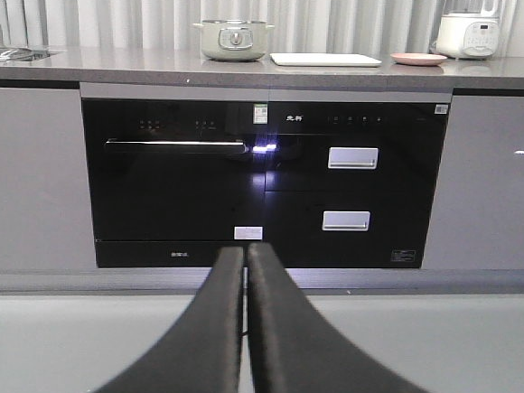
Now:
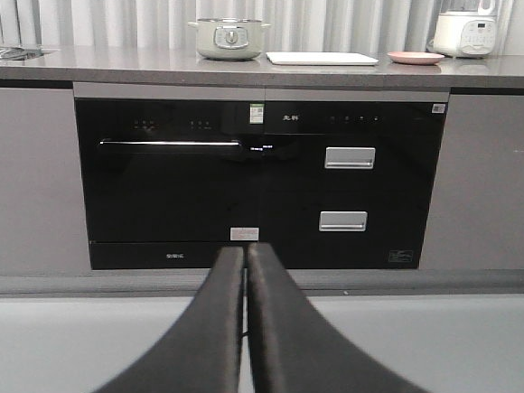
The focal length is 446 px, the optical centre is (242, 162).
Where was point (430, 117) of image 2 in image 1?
[433, 118]
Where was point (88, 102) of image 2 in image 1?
[95, 102]
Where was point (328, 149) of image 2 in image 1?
[331, 149]
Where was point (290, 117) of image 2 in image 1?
[293, 118]
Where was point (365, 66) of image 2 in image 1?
[368, 67]
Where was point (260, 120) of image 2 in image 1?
[264, 120]
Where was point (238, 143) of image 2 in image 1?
[243, 143]
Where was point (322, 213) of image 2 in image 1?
[325, 213]
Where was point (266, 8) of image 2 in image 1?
[270, 10]
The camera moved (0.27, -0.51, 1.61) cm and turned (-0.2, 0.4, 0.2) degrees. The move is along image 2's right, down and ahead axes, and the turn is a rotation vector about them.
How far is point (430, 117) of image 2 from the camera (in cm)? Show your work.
In image 1: (433, 118)
Lens distortion: small
With the camera's turn undone = (433, 118) rotated by (0.2, -0.4, -0.2) degrees = (429, 116)
Shift in x = 429 - 430 = -1 px, too small to triangulate
Depth by eye ≈ 145.2 cm
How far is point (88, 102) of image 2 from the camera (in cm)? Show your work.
In image 1: (95, 102)
Lens distortion: small
With the camera's turn undone = (95, 102) rotated by (0.2, -0.4, -0.2) degrees = (91, 101)
Shift in x = 91 - 88 = 3 px, too small to triangulate
Depth by eye ≈ 138.1 cm
